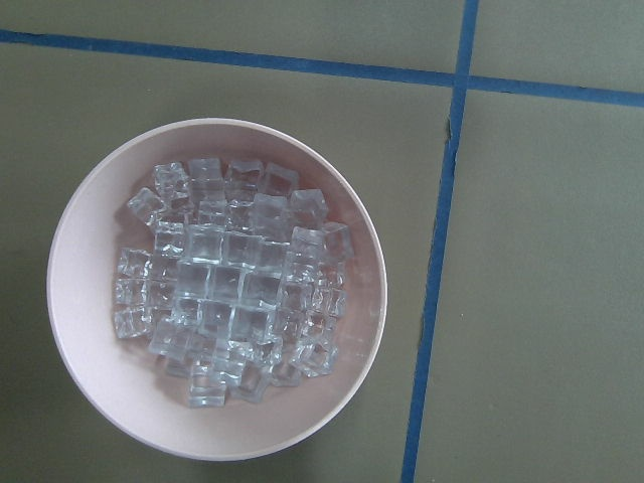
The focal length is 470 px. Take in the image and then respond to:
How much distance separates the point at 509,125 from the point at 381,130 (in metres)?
0.097

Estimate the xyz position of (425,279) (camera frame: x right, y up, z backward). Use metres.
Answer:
(0.079, -0.031, -0.363)

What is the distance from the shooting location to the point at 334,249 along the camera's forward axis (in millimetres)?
318

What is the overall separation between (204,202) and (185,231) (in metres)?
0.024

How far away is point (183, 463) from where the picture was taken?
1.252ft

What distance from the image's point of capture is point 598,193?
0.352 meters

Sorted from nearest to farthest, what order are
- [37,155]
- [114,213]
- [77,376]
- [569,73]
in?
[77,376]
[114,213]
[569,73]
[37,155]

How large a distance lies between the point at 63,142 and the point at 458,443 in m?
0.397

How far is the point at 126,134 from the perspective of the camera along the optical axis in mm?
372

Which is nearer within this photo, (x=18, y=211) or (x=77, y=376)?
(x=77, y=376)

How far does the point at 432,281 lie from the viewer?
1.189ft

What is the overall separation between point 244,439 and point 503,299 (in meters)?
0.216

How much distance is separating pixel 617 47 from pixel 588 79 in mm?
32

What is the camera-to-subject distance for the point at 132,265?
13.07 inches

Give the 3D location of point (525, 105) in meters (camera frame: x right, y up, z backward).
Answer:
(0.153, 0.102, -0.352)

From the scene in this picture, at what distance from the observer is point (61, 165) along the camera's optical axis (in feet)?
1.234

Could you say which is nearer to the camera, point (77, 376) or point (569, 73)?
point (77, 376)

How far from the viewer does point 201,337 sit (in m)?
0.324

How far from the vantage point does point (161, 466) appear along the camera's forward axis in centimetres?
38.3

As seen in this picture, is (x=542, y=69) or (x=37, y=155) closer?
(x=542, y=69)

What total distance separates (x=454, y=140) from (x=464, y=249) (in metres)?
0.084

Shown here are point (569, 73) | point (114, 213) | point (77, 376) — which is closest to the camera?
point (77, 376)

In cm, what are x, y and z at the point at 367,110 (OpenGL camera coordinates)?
(3.4, 10.0, -35.9)
